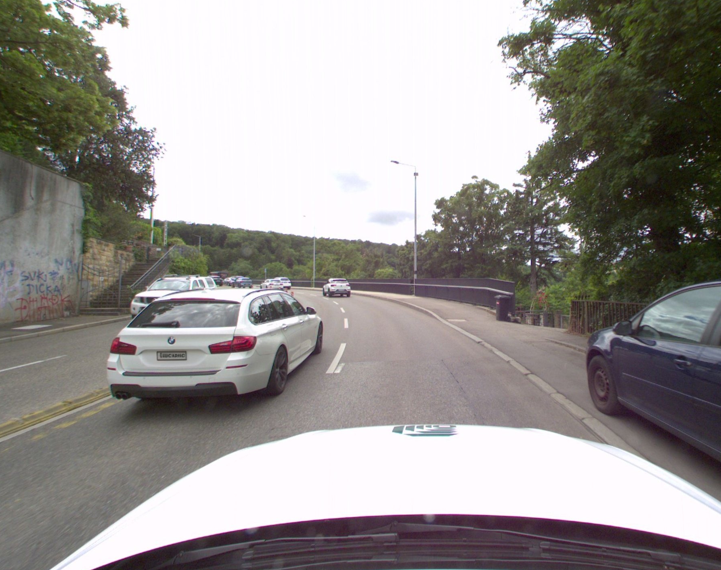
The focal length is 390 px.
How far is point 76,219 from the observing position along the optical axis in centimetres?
1728

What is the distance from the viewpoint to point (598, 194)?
264 inches

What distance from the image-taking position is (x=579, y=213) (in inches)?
288

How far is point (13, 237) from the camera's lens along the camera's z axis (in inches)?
572

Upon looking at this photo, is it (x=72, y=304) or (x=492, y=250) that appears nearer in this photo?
(x=72, y=304)

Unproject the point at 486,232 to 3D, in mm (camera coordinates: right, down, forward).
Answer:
(9599, -3869, 28196)

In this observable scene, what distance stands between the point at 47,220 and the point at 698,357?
19136 mm

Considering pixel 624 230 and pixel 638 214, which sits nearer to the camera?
pixel 638 214

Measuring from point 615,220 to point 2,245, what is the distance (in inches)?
688

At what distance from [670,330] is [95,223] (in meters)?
20.0

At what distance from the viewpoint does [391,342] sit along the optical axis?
957 cm

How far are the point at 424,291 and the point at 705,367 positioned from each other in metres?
25.3

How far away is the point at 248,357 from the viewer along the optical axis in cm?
467

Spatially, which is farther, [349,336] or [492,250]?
[492,250]

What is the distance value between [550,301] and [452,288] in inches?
212

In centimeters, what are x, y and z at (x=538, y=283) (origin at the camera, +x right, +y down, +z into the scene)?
(1341, -9, 2762)

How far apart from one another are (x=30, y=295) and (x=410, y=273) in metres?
26.8

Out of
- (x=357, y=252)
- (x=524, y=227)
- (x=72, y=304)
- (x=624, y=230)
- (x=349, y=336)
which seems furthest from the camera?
(x=357, y=252)

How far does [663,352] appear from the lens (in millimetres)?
2795

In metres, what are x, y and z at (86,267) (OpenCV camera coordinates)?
(-12.23, -0.83, 20.08)

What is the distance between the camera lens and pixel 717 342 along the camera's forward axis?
230 centimetres

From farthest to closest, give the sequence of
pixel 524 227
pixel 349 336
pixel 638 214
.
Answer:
pixel 524 227 > pixel 349 336 > pixel 638 214

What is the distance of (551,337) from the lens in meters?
9.21
